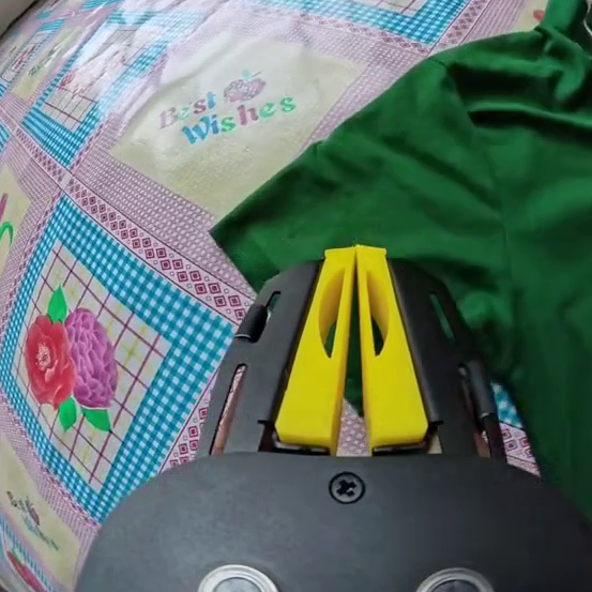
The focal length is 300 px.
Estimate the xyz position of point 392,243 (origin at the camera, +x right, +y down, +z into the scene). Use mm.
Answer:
(62, -34, 184)

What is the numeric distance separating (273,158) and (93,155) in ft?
0.710

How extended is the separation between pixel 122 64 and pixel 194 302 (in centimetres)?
34.5

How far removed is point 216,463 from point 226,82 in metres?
0.300

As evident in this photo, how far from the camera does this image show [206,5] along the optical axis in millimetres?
276

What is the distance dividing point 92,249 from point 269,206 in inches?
6.98

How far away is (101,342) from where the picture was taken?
9.05 inches

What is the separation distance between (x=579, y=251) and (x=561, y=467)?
161mm

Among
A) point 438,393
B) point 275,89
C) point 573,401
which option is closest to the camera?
point 438,393

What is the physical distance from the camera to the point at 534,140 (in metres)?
0.162

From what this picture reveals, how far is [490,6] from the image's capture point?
0.188 meters

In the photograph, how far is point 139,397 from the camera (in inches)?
8.60

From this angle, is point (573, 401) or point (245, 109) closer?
point (573, 401)

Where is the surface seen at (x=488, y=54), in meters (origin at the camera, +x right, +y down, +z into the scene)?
(0.162, -0.213, 0.171)

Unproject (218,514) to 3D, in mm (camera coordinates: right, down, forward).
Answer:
(-16, 41, 49)

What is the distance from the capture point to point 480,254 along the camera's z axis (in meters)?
0.169

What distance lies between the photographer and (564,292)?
0.151m

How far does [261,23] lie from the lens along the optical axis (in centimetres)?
24.6

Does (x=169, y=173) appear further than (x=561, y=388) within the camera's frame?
Yes

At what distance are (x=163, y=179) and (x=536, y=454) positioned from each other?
1.179 ft

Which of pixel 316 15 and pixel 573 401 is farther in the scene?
pixel 316 15

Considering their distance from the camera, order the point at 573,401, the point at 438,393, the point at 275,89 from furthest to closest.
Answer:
the point at 275,89 > the point at 573,401 > the point at 438,393

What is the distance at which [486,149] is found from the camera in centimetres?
17.3
